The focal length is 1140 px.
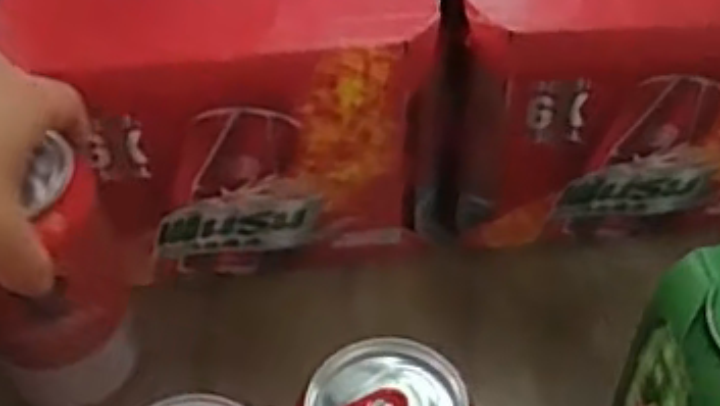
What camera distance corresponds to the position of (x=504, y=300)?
0.59 m

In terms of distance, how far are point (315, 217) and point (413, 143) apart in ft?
0.21

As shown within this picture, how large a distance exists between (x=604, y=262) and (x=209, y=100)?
23.0 cm

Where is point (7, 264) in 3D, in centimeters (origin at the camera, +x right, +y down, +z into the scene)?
(-12.1, 2.2, 40.5)

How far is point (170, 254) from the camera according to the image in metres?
0.56

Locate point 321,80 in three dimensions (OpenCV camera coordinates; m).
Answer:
(-0.016, -0.051, 0.485)

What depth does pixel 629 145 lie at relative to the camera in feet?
1.76

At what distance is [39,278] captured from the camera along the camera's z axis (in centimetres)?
43.1

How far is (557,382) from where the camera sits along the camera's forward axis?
557 millimetres

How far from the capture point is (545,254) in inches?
23.62

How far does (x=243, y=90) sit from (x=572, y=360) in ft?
0.70

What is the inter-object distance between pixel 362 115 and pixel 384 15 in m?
0.04

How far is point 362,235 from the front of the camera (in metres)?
0.57

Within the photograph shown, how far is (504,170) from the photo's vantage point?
539mm

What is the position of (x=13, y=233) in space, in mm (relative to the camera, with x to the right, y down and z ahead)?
(-117, 11, 400)

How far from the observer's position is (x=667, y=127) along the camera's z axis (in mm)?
530

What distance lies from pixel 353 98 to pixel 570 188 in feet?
0.43

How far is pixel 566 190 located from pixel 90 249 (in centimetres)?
22.9
